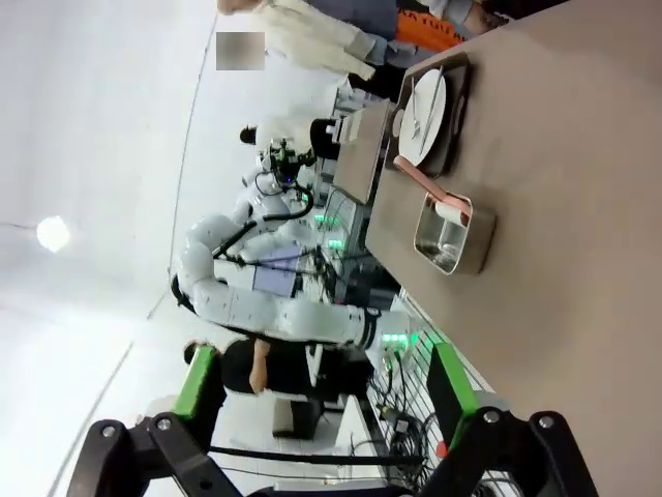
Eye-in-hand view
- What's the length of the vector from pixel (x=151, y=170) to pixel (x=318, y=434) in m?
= 3.55
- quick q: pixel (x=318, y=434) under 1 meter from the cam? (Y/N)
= N
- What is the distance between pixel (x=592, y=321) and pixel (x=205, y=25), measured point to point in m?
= 4.78
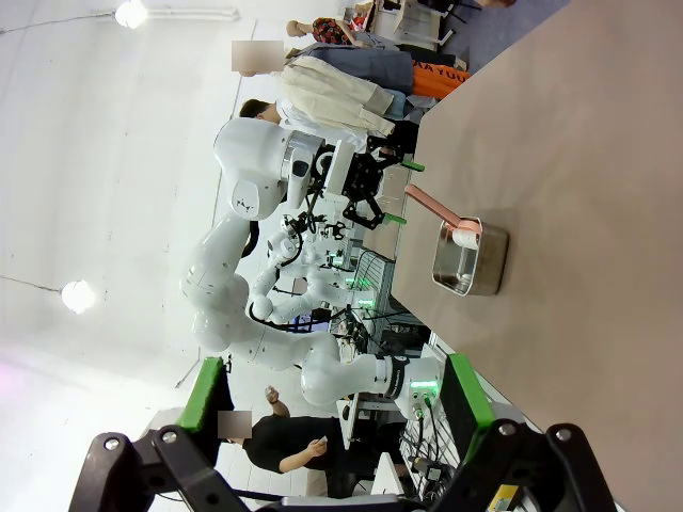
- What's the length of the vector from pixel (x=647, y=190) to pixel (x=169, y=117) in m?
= 4.80
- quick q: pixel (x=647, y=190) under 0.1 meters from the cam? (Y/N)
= N
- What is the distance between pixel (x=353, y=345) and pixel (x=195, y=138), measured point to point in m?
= 3.23
